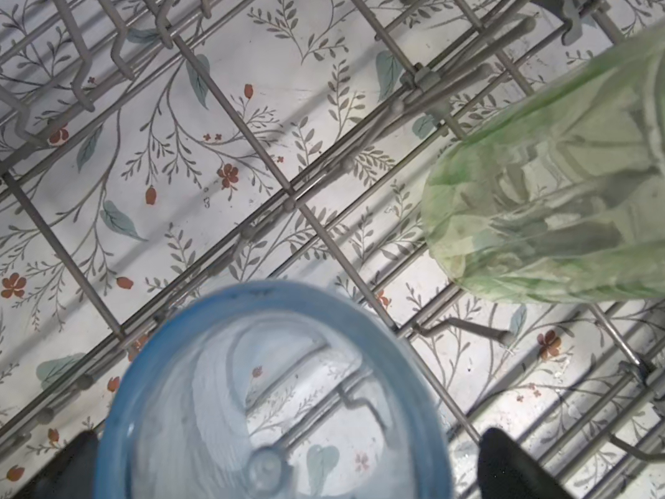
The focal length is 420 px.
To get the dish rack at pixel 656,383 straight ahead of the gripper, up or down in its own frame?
down
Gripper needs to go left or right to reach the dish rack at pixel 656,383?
right
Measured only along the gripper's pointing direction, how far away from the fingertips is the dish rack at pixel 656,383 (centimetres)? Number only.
9.6
